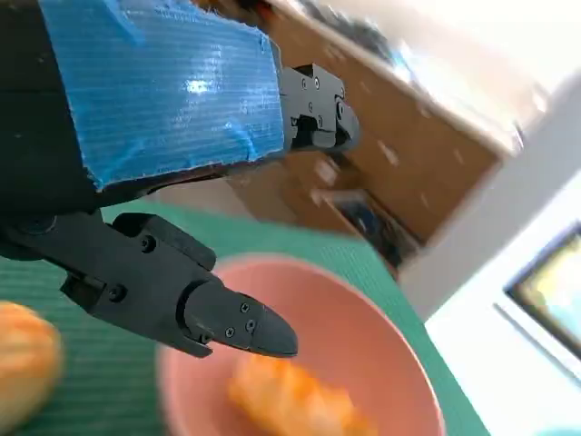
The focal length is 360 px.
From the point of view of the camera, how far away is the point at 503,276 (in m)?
0.954

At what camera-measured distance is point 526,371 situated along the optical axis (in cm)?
88.6

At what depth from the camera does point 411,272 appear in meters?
1.025

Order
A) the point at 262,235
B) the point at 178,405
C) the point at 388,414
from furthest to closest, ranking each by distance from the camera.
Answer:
the point at 262,235 > the point at 388,414 > the point at 178,405

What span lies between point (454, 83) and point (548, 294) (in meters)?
1.383

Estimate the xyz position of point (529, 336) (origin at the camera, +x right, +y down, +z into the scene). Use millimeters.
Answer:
(633, 306, 928)

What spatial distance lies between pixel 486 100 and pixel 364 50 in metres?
0.750

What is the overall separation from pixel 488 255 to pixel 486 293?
0.190 m

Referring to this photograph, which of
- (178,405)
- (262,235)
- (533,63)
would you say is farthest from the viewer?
(533,63)

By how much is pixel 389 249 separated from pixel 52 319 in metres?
1.506

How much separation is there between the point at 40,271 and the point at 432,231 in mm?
1614

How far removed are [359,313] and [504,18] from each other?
2046mm

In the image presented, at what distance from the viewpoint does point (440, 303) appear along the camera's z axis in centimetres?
95.0

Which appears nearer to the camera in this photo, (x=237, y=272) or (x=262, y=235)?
(x=237, y=272)

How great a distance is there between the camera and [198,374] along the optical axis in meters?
0.229

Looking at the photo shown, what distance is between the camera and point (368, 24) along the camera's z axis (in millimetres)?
2298

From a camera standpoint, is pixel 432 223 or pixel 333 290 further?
pixel 432 223

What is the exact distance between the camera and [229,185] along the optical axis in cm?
188.3

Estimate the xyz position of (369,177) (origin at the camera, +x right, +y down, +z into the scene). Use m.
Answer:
(0.429, -0.227, 1.895)

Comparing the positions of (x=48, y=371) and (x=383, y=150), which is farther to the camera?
(x=383, y=150)

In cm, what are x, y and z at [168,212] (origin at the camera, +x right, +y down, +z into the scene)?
(-15.0, -1.0, 44.1)

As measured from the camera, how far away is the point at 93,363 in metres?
0.260

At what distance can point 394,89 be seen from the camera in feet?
5.896
